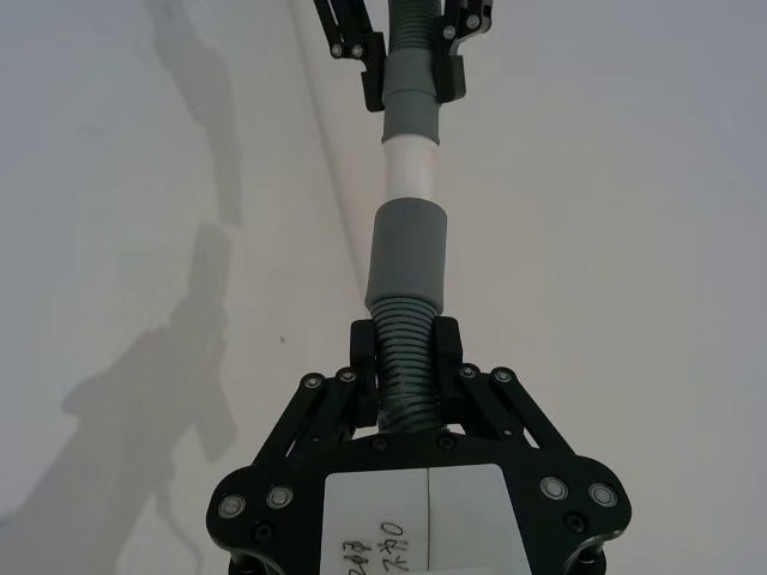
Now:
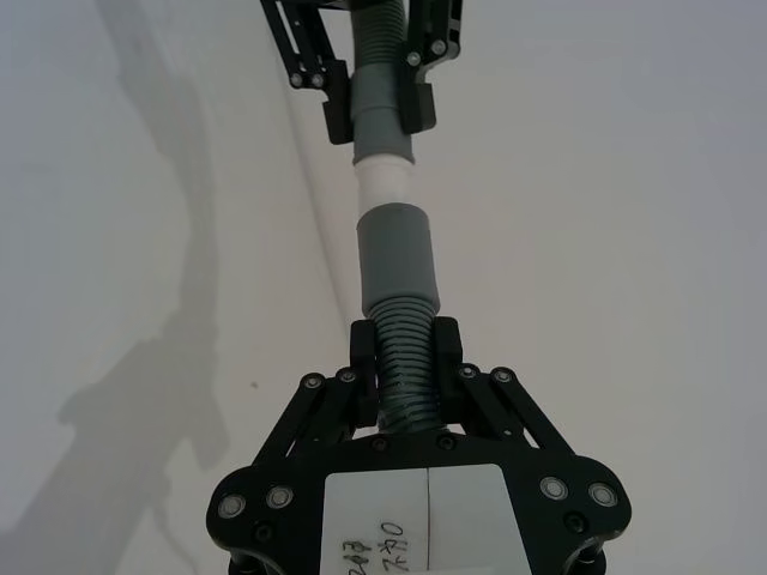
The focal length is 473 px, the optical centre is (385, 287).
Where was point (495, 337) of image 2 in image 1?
[506, 300]
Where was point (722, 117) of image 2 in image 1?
[733, 86]
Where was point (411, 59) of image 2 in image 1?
[447, 32]
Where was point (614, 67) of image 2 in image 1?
[628, 35]
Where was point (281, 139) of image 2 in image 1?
[303, 107]
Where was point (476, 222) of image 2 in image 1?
[489, 189]
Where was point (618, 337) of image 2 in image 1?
[624, 299]
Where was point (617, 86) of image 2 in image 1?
[631, 55]
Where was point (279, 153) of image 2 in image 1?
[302, 121]
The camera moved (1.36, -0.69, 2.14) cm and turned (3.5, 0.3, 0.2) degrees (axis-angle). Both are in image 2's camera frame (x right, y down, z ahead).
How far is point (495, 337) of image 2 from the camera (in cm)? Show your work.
Match in image 1: (506, 300)
Lens distortion: small
With the camera's turn undone = (506, 300) rotated by (-3.5, -0.3, -0.2) degrees = (504, 329)
Disparity in x = 504 - 495 = 9 px, too small to triangulate
Depth ≈ 46.6 cm
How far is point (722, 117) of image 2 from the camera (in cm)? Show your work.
Match in image 1: (733, 86)
Lens distortion: small
With the camera's turn undone = (733, 86) rotated by (-3.5, -0.3, -0.2) degrees = (720, 119)
Disparity in x = 720 - 722 = -2 px, too small to triangulate
Depth ≈ 43.6 cm
